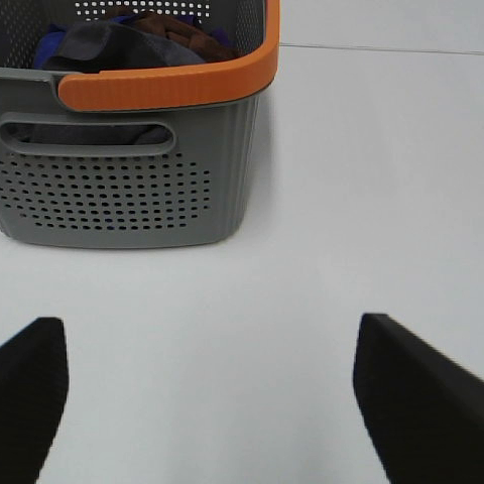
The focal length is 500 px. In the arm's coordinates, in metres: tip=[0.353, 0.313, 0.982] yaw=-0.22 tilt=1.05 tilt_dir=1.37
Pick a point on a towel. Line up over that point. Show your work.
Towel: pixel (110, 45)
Going straight down, the gripper lands: below the image
Error right in the image ≈ -0.097 m
Error up in the image ≈ 0.395 m
Image right, in the arm's axes = (cos(yaw), sin(yaw)) = (cos(-0.22), sin(-0.22)) = (0.976, -0.218)
Image up, in the arm's axes = (-sin(yaw), cos(yaw)) = (0.218, 0.976)
Move = error right × image right + error up × image up = -0.097 × (0.976, -0.218) + 0.395 × (0.218, 0.976) = (-0.009, 0.407) m
Target = tip + move = (0.353, 0.313) + (-0.009, 0.407) = (0.344, 0.720) m
Length of the move = √((-0.009)² + 0.407²) = 0.407 m
Lined up before the move (within 0.02 m)? 0.407 ≥ 0.02, so no
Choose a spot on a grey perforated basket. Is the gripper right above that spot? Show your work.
Grey perforated basket: pixel (120, 191)
Going straight down, the gripper lands: below the image
Error right in the image ≈ -0.069 m
Error up in the image ≈ 0.211 m
Image right, in the arm's axes = (cos(yaw), sin(yaw)) = (cos(-0.22), sin(-0.22)) = (0.976, -0.218)
Image up, in the arm's axes = (-sin(yaw), cos(yaw)) = (0.218, 0.976)
Move = error right × image right + error up × image up = -0.069 × (0.976, -0.218) + 0.211 × (0.218, 0.976) = (-0.021, 0.221) m
Target = tip + move = (0.353, 0.313) + (-0.021, 0.221) = (0.332, 0.534) m
Length of the move = √((-0.021)² + 0.221²) = 0.222 m
Lined up (within 0.02 m)? 0.222 ≥ 0.02, so no
